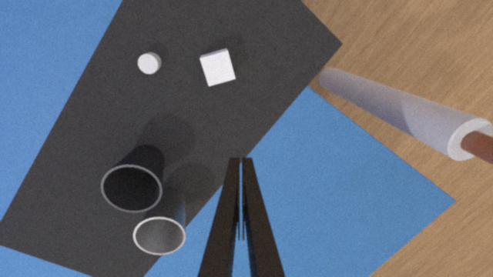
Along the tool's pointing axis, how far past the tip is the cap?
A: 57.9 cm B: 37.0 cm C: 23.6 cm D: 90.8 cm
Answer: C
How far is the cup at 160,229 laterally from where the fingertips are?
A: right: 14.4 cm B: left: 14.4 cm
Answer: B
To get the tool pointing straight at the cup at 135,181, which way do I go and by how much?
A: left: 17.6 cm / down: 17.4 cm B: left: 17.6 cm / up: 17.4 cm C: right: 17.6 cm / up: 17.4 cm D: right: 17.6 cm / down: 17.4 cm
Answer: A
With a tolerance of 4.7 cm, is the gripper pointed at the surface at 285,10?
A: No B: Yes
Answer: A
